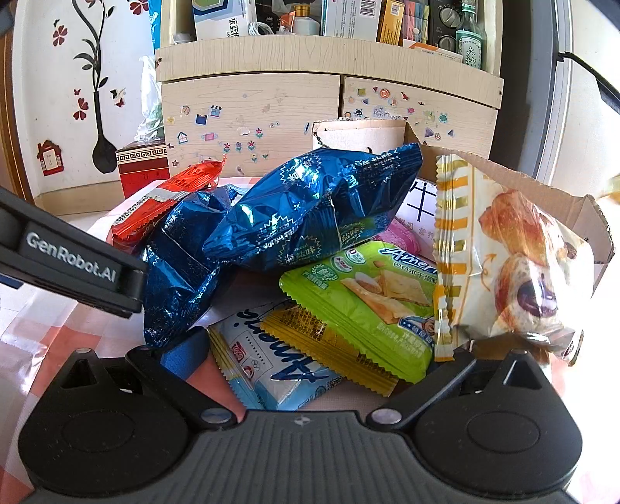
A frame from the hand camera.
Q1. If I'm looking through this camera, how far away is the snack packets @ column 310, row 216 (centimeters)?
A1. 9.6 centimeters.

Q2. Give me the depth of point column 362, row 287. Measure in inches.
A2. 4.7 inches.

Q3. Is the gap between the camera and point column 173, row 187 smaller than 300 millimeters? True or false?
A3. True.

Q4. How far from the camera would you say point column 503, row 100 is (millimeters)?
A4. 390 millimeters.

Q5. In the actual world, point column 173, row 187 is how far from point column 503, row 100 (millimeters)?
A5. 593 millimeters.

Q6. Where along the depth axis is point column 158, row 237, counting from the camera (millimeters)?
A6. 129 millimeters.

